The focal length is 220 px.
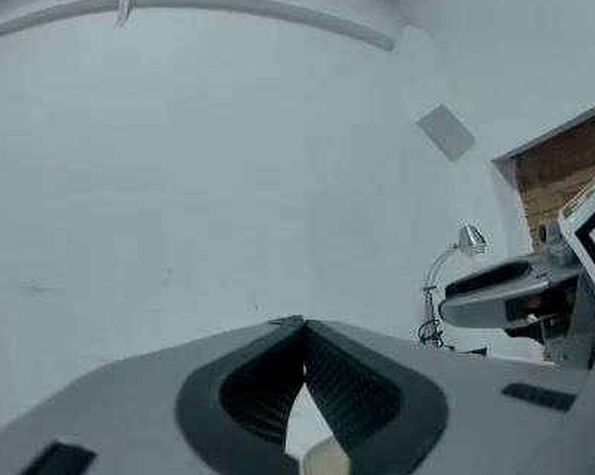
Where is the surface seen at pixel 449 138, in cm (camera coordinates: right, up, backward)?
(59.6, 37.9, -71.6)

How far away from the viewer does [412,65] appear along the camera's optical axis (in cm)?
76.3

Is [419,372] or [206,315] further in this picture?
[206,315]

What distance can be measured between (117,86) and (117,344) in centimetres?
68.3

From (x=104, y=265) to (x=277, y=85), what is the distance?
0.689 meters

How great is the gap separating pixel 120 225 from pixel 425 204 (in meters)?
0.894

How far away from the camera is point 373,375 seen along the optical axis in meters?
0.067

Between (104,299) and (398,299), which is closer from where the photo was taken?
(104,299)

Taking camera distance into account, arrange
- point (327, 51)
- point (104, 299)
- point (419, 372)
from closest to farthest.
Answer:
point (419, 372)
point (104, 299)
point (327, 51)

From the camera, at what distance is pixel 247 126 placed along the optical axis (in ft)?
1.839

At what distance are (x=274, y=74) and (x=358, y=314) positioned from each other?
0.769 m

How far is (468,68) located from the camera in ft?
2.070

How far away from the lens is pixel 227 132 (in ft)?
1.776

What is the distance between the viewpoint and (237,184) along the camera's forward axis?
53.2cm

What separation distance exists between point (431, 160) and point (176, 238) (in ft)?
2.927

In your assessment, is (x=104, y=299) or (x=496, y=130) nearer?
(x=104, y=299)

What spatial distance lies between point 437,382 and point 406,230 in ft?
2.209

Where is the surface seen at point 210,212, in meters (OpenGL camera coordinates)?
(-0.204, 0.057, -0.506)

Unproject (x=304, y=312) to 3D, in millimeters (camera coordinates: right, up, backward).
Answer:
(16, -183, -531)

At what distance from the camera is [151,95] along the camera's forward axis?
49.0 centimetres

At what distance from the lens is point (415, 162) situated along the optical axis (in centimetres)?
72.0

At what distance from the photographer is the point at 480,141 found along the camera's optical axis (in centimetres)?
65.8

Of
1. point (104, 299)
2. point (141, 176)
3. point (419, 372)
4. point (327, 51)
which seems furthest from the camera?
point (327, 51)
